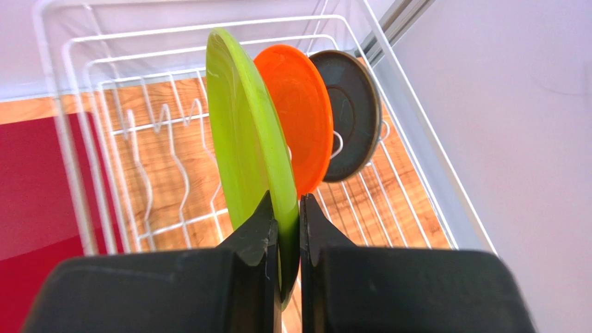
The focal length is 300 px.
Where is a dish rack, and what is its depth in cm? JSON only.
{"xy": [122, 46], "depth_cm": 29.3}
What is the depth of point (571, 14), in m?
0.281
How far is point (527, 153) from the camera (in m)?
0.342
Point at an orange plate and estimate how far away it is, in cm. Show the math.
Position in the image: (290, 75)
Edge pixels: (280, 44), (323, 177)
Size in the image = sqrt((323 - 280)^2 + (177 - 44)^2) = 140 px
Physical size ≈ 12.4 cm
Distance from the camera = focal length * physical size / size in the image = 300 * 12.4 / 140 = 26.6 cm
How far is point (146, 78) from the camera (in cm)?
33.7
